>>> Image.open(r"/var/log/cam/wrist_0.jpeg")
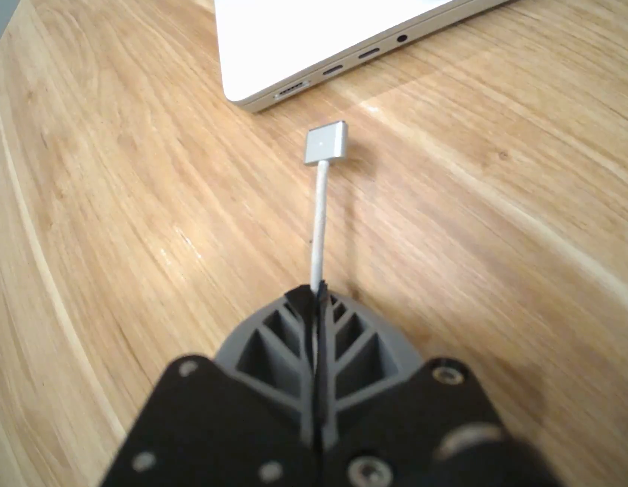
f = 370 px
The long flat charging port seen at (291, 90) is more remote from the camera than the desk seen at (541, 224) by 3 cm.
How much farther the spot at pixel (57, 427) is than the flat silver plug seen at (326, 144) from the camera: 9 cm.
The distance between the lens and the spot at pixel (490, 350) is 11 cm.
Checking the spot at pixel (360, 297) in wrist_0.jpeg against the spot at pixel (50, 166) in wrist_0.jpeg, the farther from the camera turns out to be the spot at pixel (50, 166) in wrist_0.jpeg.
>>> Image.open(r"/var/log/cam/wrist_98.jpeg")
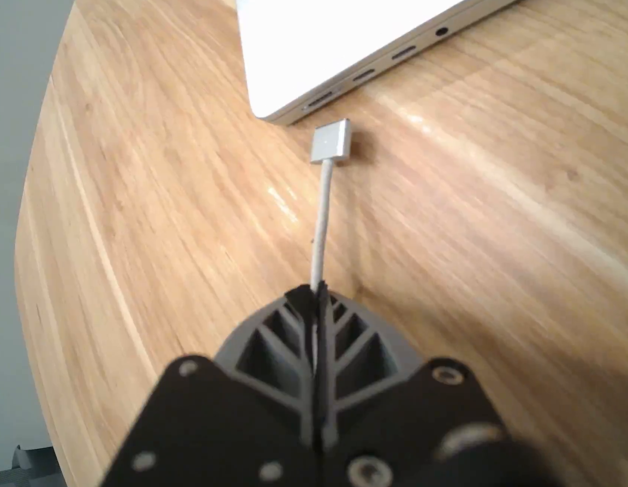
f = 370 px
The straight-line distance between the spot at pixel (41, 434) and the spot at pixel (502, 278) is 296 cm.
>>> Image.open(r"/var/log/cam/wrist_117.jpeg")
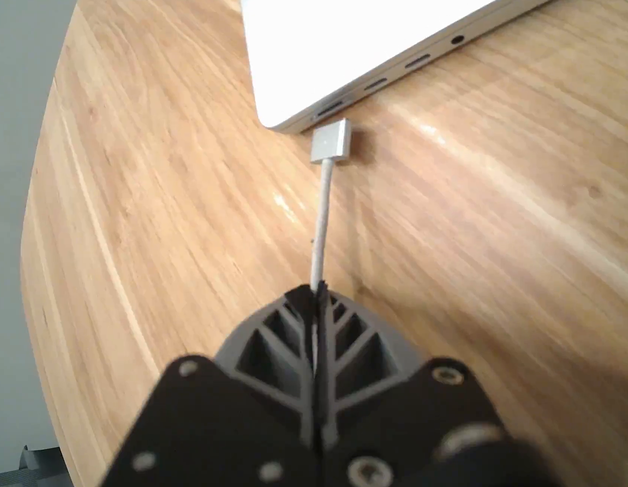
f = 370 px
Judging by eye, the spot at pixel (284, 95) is 12 cm from the camera.
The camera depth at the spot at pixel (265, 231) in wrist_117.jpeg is 15 cm.
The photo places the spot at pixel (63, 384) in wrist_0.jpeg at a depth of 21 cm.
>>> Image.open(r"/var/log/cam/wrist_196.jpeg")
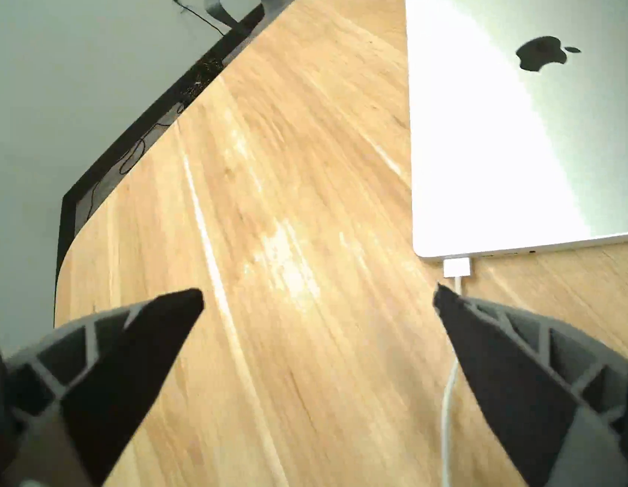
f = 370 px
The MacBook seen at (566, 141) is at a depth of 22 cm.
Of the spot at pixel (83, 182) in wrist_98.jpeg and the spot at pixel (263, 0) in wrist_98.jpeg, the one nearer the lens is the spot at pixel (263, 0) in wrist_98.jpeg.
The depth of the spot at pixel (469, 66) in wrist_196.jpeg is 28 cm.
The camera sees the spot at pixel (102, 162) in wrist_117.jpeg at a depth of 28 cm.
